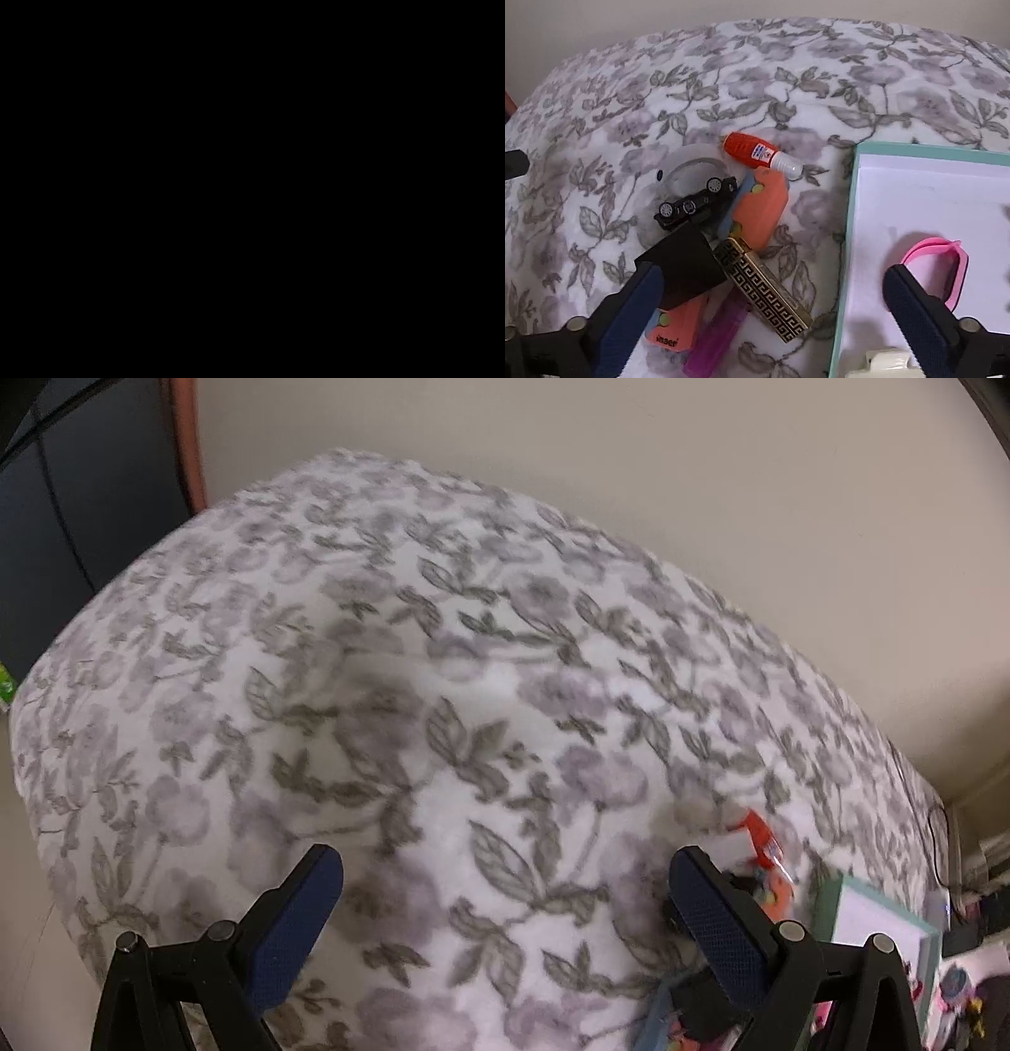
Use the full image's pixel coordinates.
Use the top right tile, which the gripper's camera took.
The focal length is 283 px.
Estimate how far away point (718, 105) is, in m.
0.31
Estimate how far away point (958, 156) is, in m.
0.20
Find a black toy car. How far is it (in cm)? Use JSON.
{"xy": [697, 205], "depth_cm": 21.4}
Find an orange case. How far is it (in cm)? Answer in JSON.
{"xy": [761, 214], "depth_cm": 20.7}
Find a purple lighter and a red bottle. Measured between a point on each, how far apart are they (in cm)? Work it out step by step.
Purple lighter: at (715, 342), depth ≈ 16.9 cm
Red bottle: at (754, 150), depth ≈ 24.4 cm
Offset in the image plane ≈ 14.0 cm
Depth offset = 24.4 − 16.9 = 7.5 cm
Total distance = √(offset in the image plane² + depth offset²) = √(14.0² + 7.5²) = 15.9 cm
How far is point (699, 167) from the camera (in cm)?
24.1
